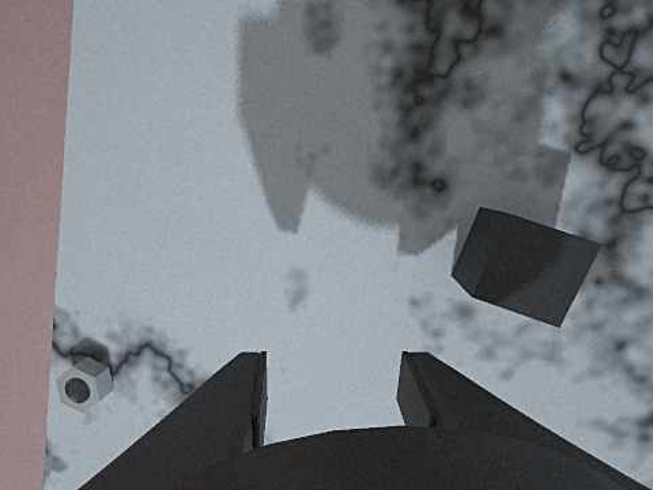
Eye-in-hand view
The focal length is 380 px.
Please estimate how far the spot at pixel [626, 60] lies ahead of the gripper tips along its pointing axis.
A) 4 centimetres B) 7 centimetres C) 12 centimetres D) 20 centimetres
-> A
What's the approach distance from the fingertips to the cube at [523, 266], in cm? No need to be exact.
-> 1 centimetre.
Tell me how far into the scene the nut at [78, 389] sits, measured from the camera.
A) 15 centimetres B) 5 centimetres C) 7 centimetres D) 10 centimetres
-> A
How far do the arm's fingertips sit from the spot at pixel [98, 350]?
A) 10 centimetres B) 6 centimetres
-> A
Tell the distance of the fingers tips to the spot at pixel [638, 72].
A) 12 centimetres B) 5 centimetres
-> A
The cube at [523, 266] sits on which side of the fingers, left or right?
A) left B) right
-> B
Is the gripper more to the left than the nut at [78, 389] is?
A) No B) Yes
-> A
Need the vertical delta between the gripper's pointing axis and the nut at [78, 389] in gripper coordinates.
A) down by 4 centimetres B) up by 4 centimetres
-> A
